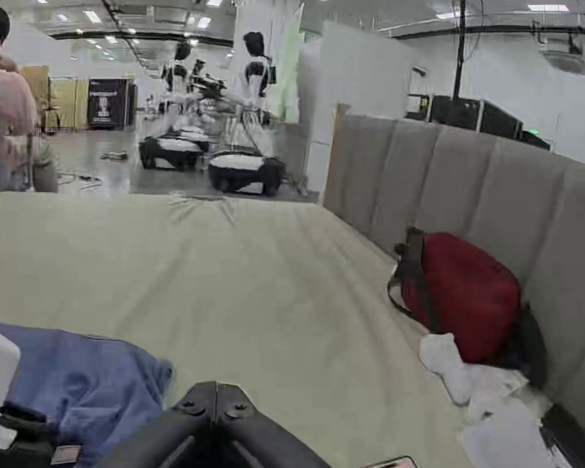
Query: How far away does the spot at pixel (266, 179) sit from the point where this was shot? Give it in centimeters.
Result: 290.6
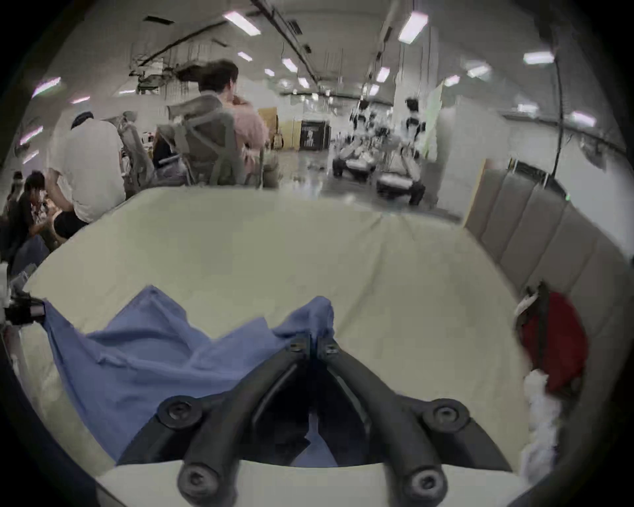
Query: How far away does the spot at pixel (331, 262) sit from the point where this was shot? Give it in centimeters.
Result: 44.4
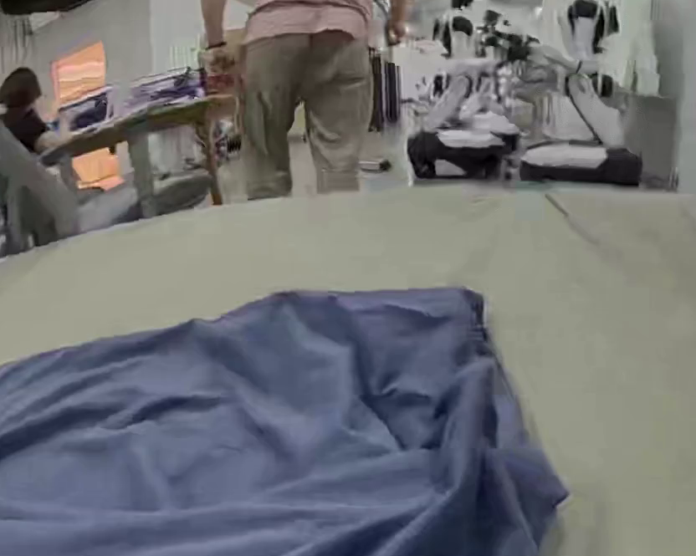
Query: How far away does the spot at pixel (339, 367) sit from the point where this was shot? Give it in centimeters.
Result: 28.5
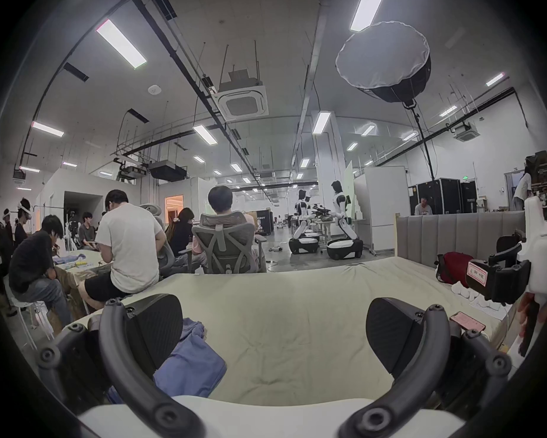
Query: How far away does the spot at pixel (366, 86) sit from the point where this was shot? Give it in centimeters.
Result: 82.0
